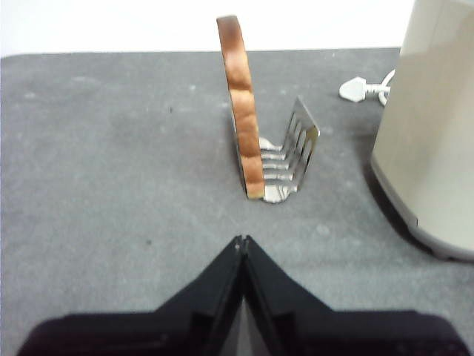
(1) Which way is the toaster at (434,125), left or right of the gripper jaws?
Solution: right
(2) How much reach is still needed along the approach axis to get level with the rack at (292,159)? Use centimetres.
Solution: 23.4 centimetres
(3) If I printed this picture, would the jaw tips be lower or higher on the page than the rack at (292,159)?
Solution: lower
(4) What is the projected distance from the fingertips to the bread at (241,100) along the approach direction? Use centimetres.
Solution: 14.4 centimetres
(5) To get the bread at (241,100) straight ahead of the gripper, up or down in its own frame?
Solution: up
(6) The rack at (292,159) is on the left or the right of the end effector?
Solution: right
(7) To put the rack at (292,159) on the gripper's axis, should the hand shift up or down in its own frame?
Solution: down
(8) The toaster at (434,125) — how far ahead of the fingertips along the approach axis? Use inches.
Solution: 4.3 inches
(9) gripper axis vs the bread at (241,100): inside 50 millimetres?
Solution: yes
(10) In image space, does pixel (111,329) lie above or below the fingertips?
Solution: below
